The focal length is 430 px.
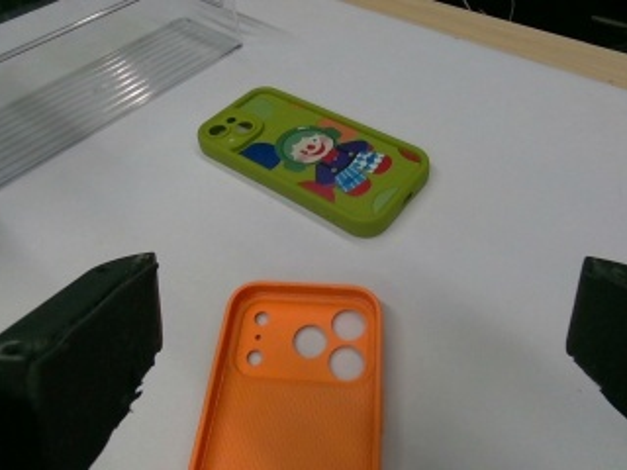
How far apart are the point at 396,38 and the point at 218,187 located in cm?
22.5

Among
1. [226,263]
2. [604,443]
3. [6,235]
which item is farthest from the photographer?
[6,235]

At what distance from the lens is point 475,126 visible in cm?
29.8

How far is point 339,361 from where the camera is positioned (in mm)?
201

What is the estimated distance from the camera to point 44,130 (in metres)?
0.333

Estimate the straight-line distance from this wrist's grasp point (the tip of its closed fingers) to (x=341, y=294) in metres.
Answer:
0.107

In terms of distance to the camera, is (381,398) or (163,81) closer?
(381,398)

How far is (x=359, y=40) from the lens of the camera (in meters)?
0.384

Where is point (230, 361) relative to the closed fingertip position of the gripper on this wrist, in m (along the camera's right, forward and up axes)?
(-0.050, 0.091, -0.054)

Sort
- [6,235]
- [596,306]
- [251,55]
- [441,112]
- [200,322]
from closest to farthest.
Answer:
[596,306] → [200,322] → [6,235] → [441,112] → [251,55]

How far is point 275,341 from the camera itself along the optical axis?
208mm

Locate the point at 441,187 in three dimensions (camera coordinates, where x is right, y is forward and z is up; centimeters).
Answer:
(8.0, 26.5, 3.0)

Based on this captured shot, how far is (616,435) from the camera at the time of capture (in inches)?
6.72

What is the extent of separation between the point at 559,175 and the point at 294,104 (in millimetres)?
183

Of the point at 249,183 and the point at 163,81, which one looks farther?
the point at 163,81

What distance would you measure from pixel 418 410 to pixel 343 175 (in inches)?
5.50

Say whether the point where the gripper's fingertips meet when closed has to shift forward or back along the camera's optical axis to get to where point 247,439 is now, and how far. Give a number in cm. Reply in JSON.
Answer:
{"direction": "forward", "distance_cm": 6.9}

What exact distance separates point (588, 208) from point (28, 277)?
327 millimetres

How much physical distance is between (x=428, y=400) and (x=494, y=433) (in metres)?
0.029

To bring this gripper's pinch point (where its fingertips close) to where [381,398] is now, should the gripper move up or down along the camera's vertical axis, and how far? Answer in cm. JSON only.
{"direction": "down", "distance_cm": 6.4}

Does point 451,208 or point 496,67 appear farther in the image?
point 496,67

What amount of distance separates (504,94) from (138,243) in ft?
0.917

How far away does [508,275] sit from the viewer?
22.1 centimetres

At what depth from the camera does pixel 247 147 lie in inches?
11.23

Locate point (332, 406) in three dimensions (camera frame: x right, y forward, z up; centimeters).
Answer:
(0.8, 18.6, -7.5)

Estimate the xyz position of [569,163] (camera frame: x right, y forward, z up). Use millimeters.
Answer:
(164, 268, 46)

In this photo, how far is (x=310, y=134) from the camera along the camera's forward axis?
0.289 m
